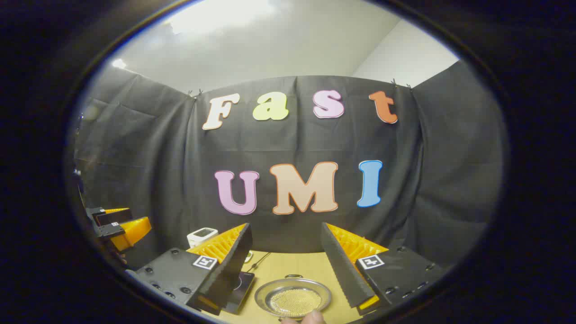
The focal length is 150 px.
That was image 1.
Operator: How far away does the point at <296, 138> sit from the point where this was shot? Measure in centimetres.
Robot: 80.1
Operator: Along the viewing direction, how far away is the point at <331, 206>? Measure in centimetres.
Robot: 75.5
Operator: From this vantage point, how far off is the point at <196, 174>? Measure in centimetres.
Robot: 80.7
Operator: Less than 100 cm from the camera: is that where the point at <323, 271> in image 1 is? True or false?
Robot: True
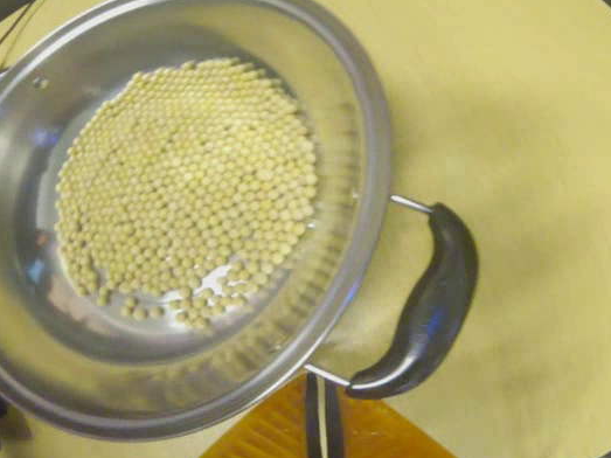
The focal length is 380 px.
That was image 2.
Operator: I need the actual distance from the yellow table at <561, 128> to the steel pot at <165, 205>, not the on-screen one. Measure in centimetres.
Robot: 26.5
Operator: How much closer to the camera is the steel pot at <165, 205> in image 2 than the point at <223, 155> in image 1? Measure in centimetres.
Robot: 60.5
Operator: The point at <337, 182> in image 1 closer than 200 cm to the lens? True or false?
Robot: True
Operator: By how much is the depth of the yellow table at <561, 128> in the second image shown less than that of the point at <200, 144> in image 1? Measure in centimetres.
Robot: 62.1
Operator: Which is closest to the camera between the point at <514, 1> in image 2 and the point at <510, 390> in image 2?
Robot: point at <510, 390> in image 2
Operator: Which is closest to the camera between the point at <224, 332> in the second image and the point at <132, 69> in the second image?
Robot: point at <224, 332> in the second image
